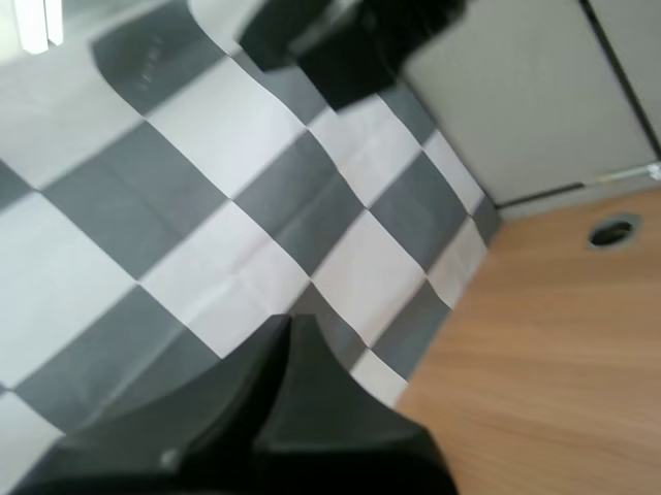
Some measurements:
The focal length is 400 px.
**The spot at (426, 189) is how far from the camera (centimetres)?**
69.8

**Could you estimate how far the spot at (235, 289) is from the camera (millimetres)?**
503

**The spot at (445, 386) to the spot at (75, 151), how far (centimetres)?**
51.3

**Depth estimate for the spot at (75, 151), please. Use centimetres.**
42.2

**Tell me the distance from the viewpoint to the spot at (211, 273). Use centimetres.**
48.8

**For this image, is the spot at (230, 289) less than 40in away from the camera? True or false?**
true

